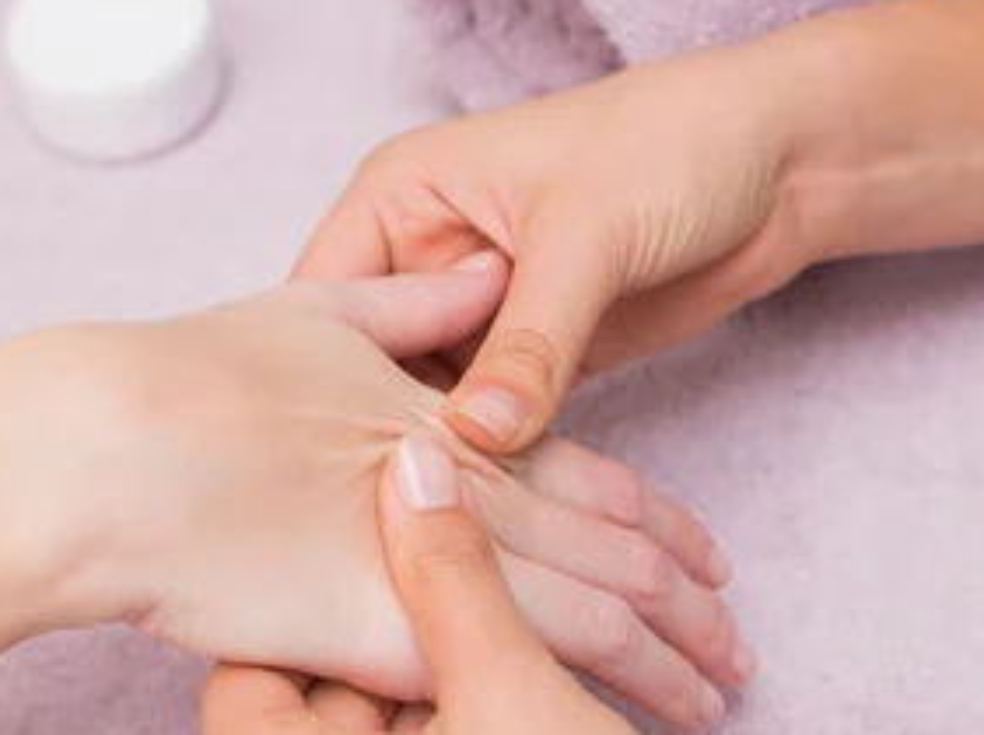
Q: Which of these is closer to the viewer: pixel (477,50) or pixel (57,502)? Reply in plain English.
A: Of pixel (57,502) and pixel (477,50), the one nearer the lens is pixel (57,502).
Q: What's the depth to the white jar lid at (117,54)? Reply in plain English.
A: The white jar lid at (117,54) is at a depth of 32.3 inches.
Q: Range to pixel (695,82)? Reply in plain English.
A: Seen from the camera, pixel (695,82) lies at a depth of 28.5 inches.
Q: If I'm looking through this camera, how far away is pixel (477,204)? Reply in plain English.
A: The depth of pixel (477,204) is 28.3 inches.
